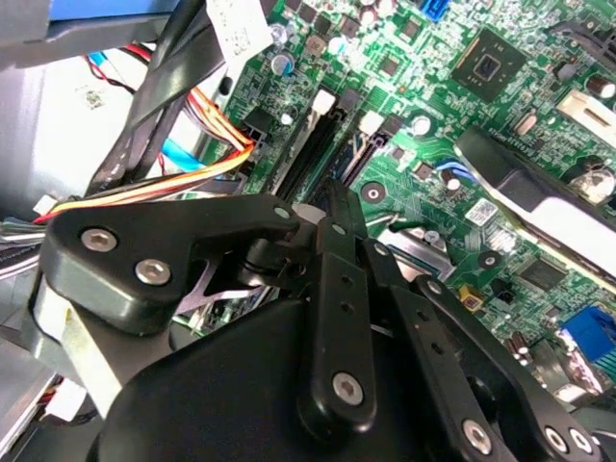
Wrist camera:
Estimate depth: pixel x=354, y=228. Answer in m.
It's 0.141m away.
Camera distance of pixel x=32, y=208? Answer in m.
About 0.228m.
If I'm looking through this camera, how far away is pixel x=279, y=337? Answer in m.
It's about 0.079m away.
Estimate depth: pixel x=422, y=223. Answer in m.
About 0.196m.
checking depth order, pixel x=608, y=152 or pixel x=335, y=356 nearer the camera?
Pixel x=335, y=356 sits closer.
